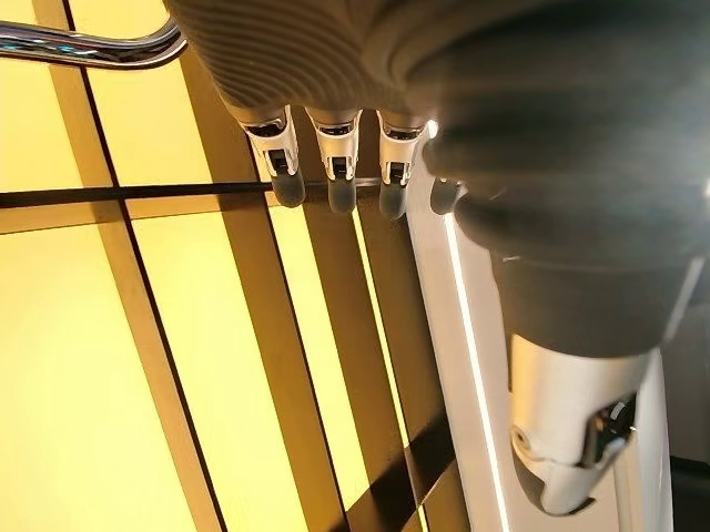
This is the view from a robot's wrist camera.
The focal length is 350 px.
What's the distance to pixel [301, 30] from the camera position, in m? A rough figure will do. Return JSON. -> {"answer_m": 0.06}
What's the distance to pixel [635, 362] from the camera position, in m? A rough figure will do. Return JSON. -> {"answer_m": 0.06}
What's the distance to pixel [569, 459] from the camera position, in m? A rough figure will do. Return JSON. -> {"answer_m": 0.08}
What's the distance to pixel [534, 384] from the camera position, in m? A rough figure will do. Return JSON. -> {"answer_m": 0.07}
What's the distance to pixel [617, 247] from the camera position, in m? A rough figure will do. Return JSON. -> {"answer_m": 0.05}
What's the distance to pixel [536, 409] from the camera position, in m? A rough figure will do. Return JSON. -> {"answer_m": 0.08}
